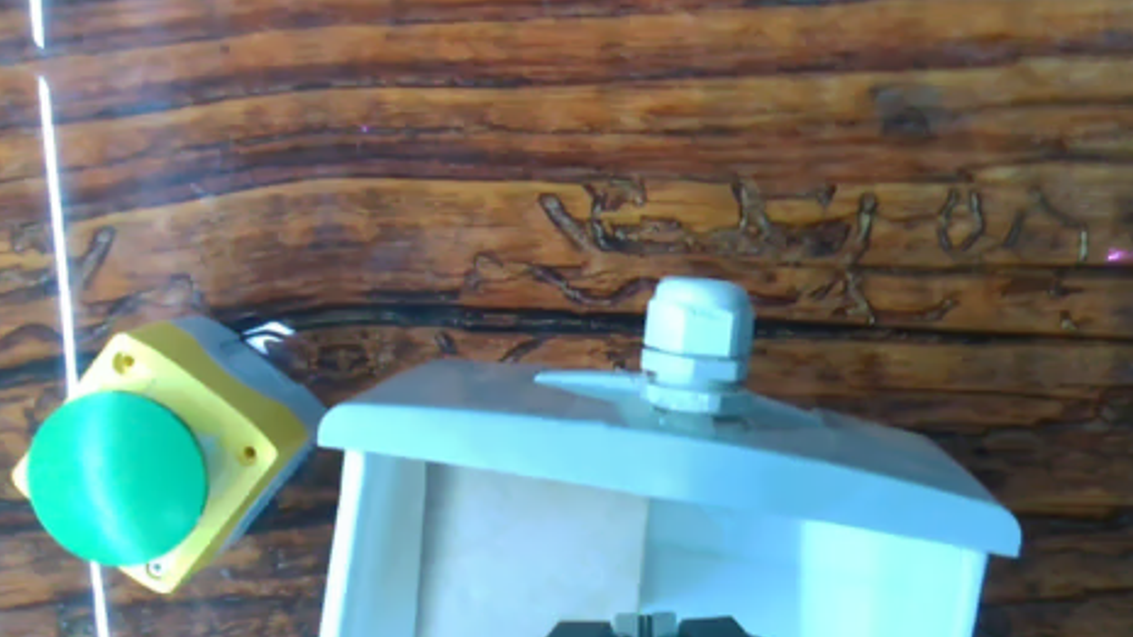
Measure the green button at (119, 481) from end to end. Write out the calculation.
Actual size: about 5.8 cm
Edge pixels: (53, 415), (179, 541)
Apparent size = sqrt((179 - 53)^2 + (541 - 415)^2) = 178 px
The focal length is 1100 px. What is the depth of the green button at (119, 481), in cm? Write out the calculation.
Distance from the camera = focal length * actual size / apparent size = 1100 * 5.8 / 178 = 35.8 cm
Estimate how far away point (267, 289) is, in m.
0.45
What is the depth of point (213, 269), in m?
0.45
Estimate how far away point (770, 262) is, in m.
0.44
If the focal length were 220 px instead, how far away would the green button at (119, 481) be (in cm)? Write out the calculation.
Distance from the camera = focal length * actual size / apparent size = 220 * 5.8 / 178 = 7.2 cm
